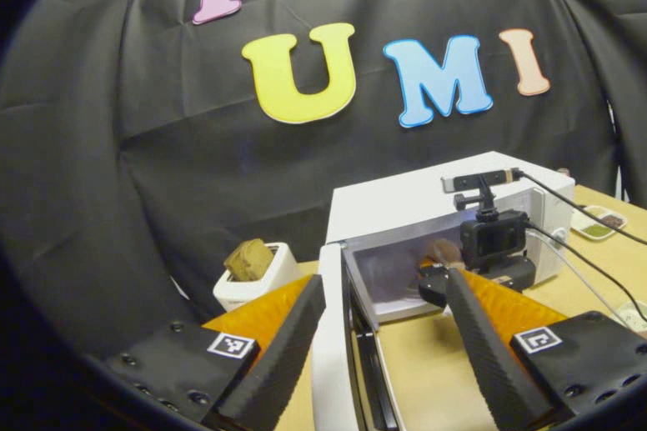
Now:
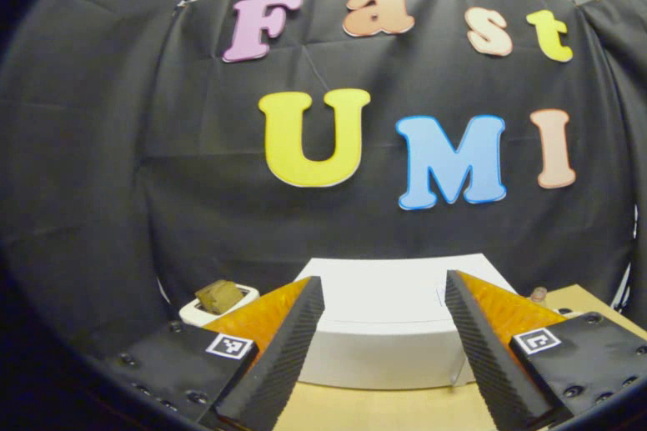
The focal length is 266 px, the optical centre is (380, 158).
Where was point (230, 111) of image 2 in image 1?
[211, 67]
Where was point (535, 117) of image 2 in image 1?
[504, 35]
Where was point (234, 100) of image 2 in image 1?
[213, 56]
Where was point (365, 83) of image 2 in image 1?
[346, 18]
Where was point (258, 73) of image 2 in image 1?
[234, 27]
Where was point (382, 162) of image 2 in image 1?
[375, 86]
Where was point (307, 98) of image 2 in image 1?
[291, 38]
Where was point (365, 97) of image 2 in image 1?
[350, 28]
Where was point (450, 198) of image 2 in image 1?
[445, 111]
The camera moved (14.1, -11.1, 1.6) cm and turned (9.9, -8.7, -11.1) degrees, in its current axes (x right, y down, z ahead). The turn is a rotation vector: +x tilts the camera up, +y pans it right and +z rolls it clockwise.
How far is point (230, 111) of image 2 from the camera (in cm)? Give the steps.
Same point in image 1: (211, 67)
Lens distortion: too large to triangulate
Depth by eye ≈ 76.4 cm
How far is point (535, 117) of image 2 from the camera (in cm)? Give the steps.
Same point in image 1: (504, 35)
Lens distortion: too large to triangulate
Depth by eye ≈ 83.4 cm
